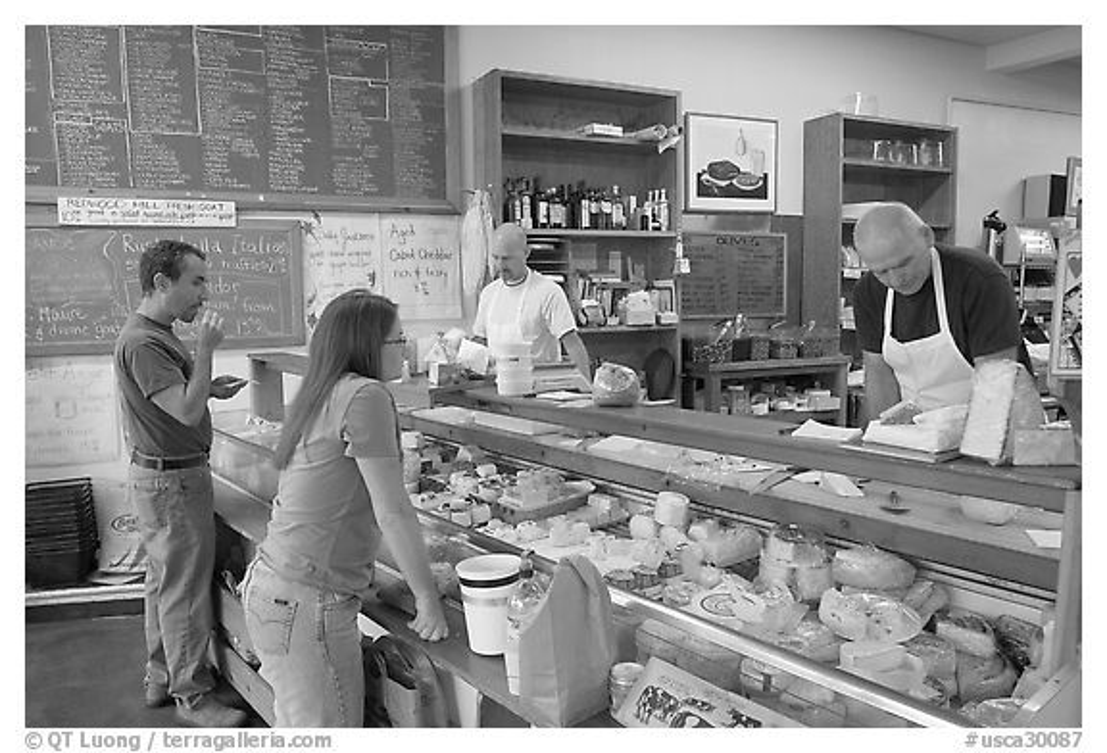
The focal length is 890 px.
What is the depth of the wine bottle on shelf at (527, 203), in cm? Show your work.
Edges: (527, 177), (525, 230)
Real size ≈ 30.1 cm
Size in pixels = √((527 − 525)² + (230 − 177)²) = 53 px
Distance = focal length × real size / size in pixels = 890 × 30.1 / 53 = 505.5 cm
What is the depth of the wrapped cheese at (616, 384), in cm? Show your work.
Edges: (591, 389), (642, 389)
Real size ≈ 13.3 cm
Size in pixels = 642 − 591 = 51 px
Distance = focal length × real size / size in pixels = 890 × 13.3 / 51 = 232.1 cm
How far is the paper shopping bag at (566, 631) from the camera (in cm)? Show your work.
Edges: (567, 557), (566, 726)
Real size ≈ 32.1 cm
Size in pixels = √((567 − 566)² + (726 − 557)²) = 169 px
Distance = focal length × real size / size in pixels = 890 × 32.1 / 169 = 169.0 cm
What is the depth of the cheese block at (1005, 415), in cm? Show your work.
Edges: (1000, 359), (1000, 464)
Real size ≈ 18.3 cm
Size in pixels = 464 − 359 = 105 px
Distance = focal length × real size / size in pixels = 890 × 18.3 / 105 = 155.1 cm
